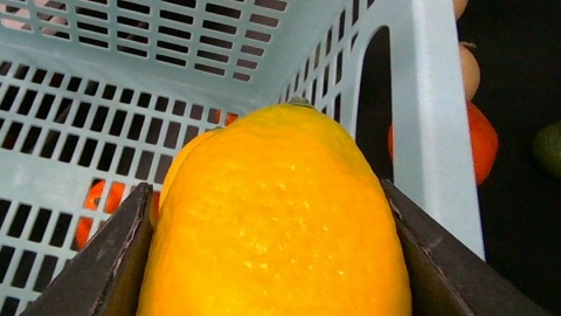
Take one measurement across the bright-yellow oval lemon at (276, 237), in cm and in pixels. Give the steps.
Real size ~ 4.2 cm
Edge pixels: (154, 237), (397, 237)
Apparent size = 397 - 154 = 243 px
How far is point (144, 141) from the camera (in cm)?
35.4
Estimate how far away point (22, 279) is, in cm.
29.9
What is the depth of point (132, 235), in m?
0.08
